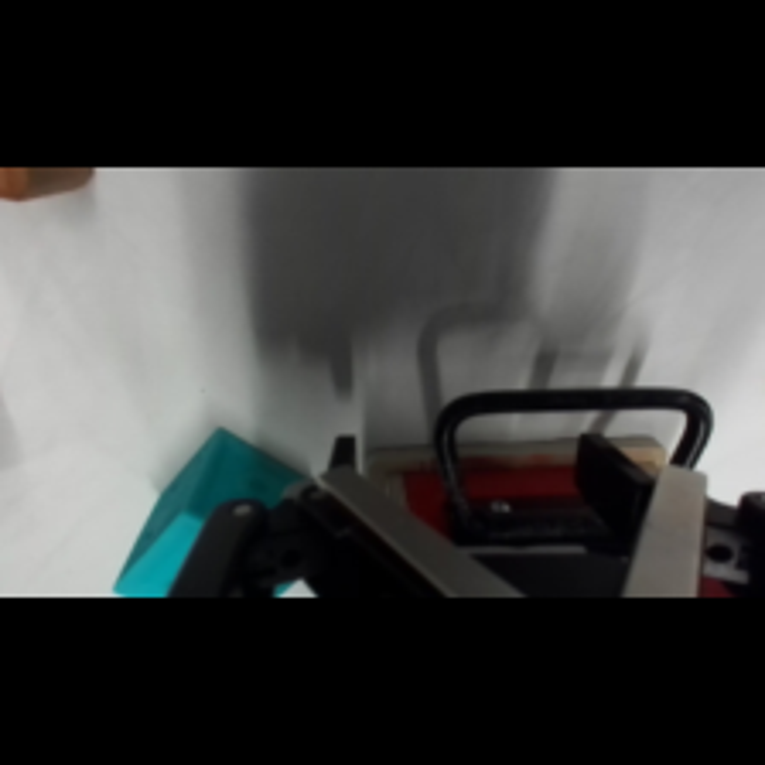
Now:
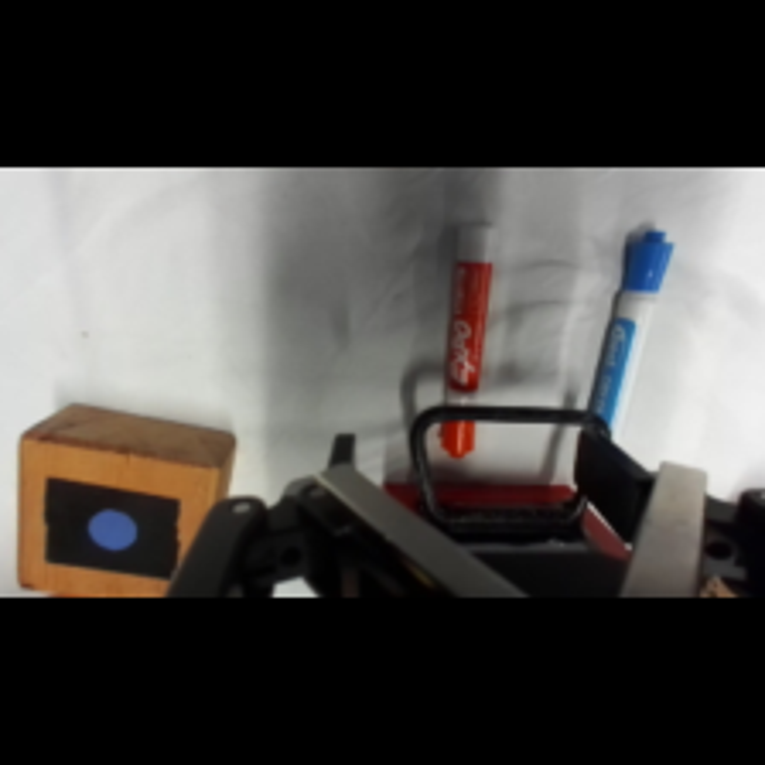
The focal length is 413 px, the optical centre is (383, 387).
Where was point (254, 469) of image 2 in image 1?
out of view
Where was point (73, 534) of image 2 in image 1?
out of view
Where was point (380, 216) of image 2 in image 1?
out of view
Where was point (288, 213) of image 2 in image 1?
out of view
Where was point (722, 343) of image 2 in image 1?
out of view
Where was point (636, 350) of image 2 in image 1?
out of view
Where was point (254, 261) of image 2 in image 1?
out of view
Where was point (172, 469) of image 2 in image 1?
out of view
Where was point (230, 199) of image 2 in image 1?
out of view
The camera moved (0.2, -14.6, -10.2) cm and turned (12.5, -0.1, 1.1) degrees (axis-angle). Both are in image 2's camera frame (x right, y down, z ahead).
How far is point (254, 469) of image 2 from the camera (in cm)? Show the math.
Match in image 1: out of view, so can't triangulate
Depth ≈ 24.1 cm
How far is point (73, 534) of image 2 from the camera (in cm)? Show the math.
Match in image 1: out of view, so can't triangulate
Depth ≈ 20.3 cm
